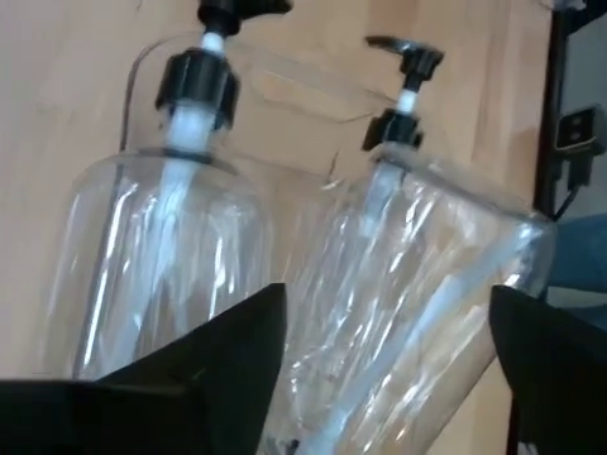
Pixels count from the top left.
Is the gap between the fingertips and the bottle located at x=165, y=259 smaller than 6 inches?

Yep.

